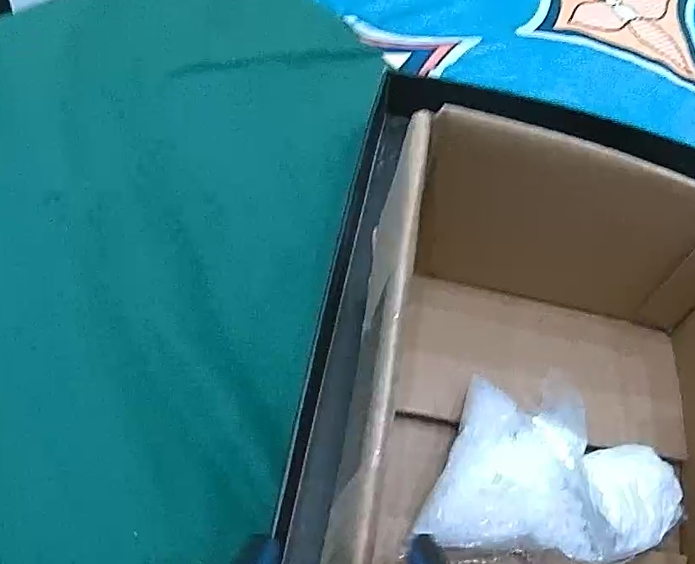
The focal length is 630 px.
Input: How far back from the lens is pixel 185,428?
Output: Roughly 23.8 cm.
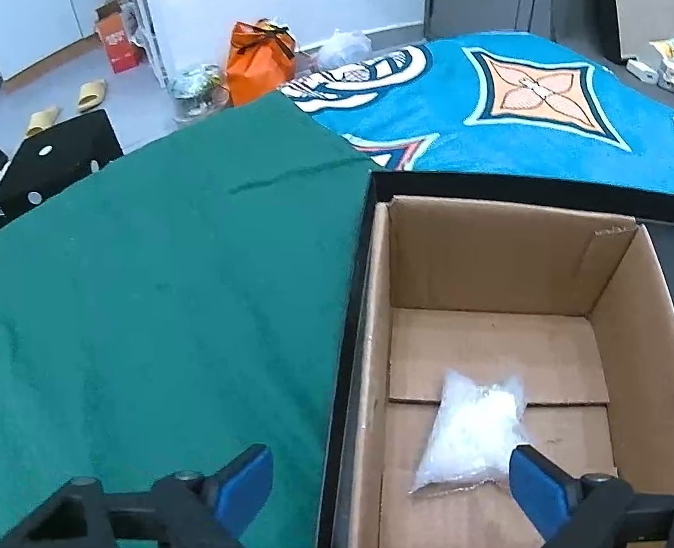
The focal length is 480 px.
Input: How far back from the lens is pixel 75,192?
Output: Roughly 45.7 cm.
